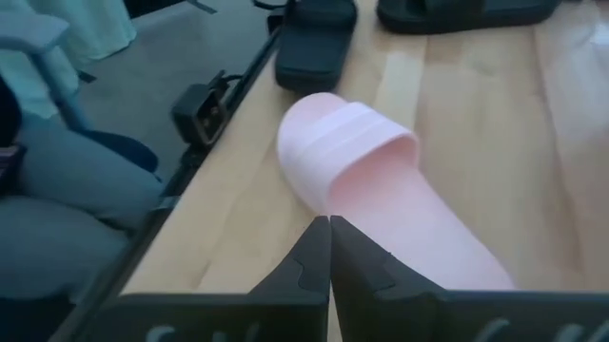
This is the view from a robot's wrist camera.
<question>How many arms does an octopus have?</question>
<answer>Eight arms</answer>
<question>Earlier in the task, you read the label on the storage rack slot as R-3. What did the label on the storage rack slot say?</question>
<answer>It said R-3.</answer>
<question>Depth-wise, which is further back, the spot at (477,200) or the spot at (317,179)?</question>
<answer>spot at (477,200)</answer>
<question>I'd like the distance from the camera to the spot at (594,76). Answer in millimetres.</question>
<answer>357</answer>
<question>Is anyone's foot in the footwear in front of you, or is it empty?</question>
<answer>It is empty, with no foot inside.</answer>
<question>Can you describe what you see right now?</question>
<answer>A pink slide lies on a light wooden table beyond my dark gripper, with black objects near the far edge and a seated person partly visible on the left.</answer>
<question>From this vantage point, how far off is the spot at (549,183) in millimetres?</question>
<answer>274</answer>
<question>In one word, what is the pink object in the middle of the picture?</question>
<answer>Slide</answer>
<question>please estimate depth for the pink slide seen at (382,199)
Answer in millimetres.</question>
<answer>248</answer>
